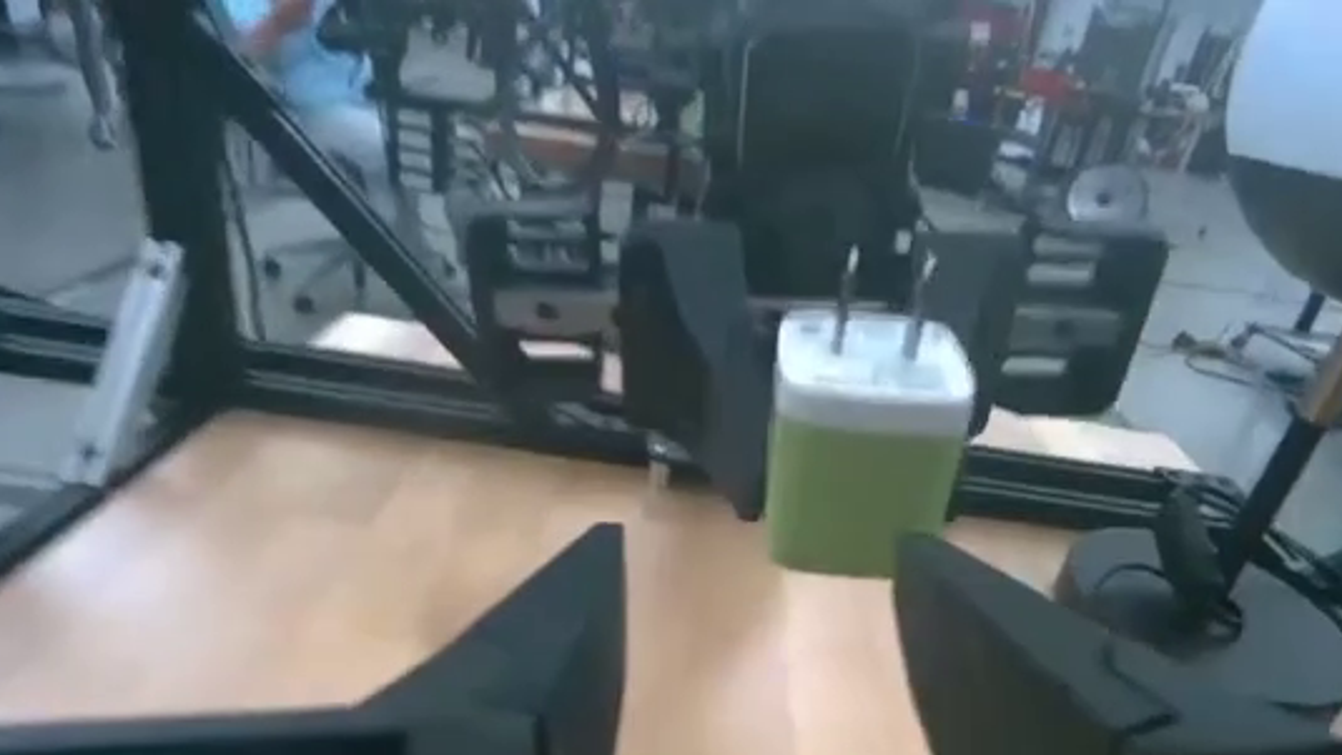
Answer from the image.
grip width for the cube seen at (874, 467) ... 3.3 centimeters
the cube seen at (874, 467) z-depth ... 13.9 centimeters
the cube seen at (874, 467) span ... 4.9 centimeters
